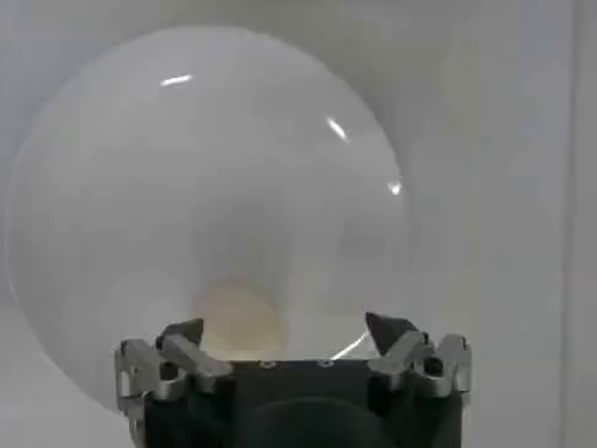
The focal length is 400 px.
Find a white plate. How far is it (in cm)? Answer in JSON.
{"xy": [205, 202], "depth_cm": 32.4}
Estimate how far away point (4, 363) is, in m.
0.29
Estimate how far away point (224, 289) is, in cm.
32.6
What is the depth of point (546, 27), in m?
0.41
